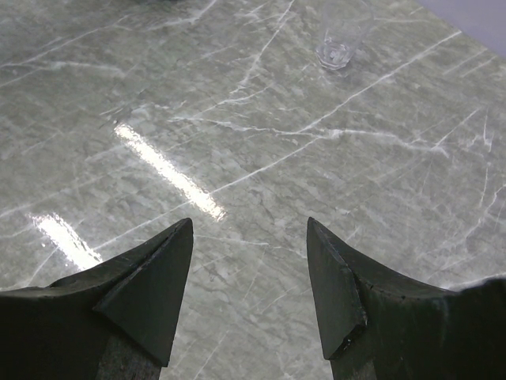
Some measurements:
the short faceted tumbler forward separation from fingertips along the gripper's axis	41.0 cm
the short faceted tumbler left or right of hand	right
